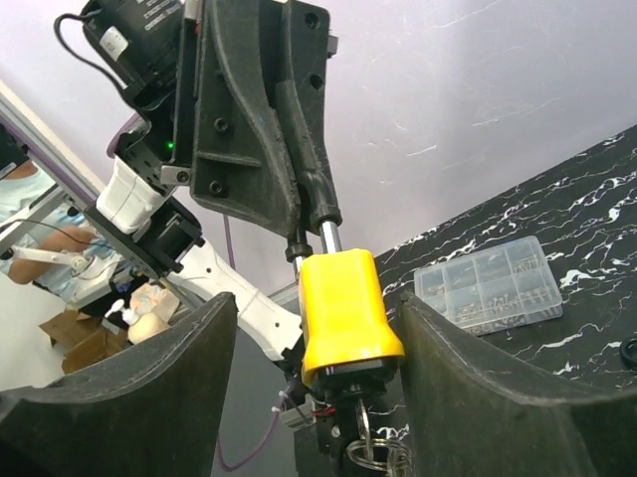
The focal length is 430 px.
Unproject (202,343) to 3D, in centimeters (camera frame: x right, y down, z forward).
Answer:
(-2.8, 2.5, 10.4)

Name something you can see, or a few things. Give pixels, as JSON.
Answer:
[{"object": "key", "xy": [360, 422]}]

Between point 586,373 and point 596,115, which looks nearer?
point 586,373

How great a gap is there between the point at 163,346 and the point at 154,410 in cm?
2.0

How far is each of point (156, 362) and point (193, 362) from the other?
14 millimetres

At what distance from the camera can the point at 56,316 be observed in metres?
2.49

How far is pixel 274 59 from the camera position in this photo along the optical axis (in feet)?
0.66

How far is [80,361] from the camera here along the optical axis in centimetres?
244.1

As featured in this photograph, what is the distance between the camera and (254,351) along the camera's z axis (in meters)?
0.87

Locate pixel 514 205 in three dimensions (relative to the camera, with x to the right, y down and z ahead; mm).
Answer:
(361, -61, 793)

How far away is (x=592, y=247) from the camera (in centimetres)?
64.2

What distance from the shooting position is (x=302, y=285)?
5.16 inches

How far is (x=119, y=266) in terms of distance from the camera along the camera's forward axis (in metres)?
1.44

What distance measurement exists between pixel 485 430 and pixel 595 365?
0.56 metres

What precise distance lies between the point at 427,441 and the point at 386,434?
546 millimetres

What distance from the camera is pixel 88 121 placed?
0.74 meters

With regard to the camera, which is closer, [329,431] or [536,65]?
[329,431]

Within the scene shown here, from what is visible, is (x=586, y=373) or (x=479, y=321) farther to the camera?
(x=479, y=321)
